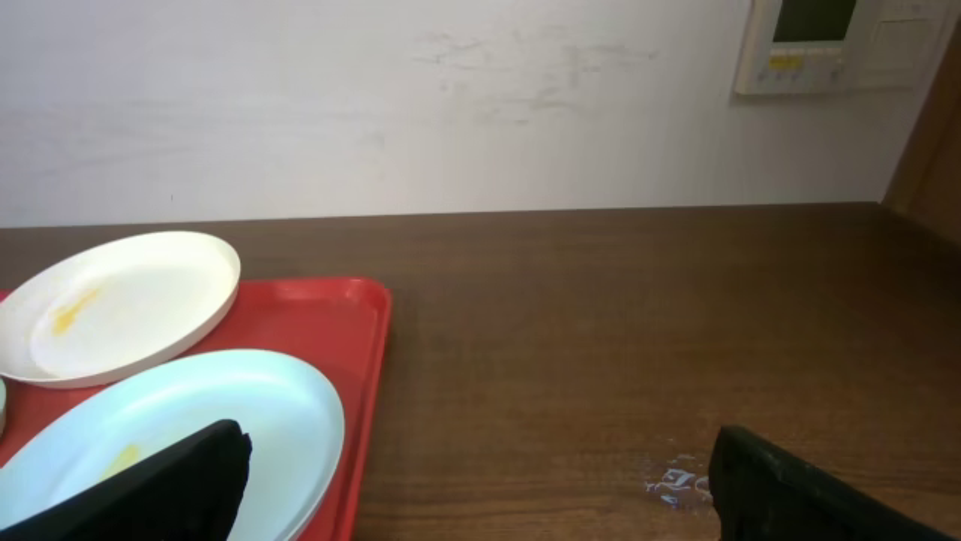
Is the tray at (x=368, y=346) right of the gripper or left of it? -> Looks like left.
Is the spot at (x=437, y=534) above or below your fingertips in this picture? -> The spot at (x=437, y=534) appears below the fingertips in the picture.
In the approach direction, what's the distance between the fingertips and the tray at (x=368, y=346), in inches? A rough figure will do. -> About 10 in.
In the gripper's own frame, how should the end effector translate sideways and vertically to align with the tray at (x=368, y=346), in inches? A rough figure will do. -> The gripper should go 3 in to the left and 6 in down.
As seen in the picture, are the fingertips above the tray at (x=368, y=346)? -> No.
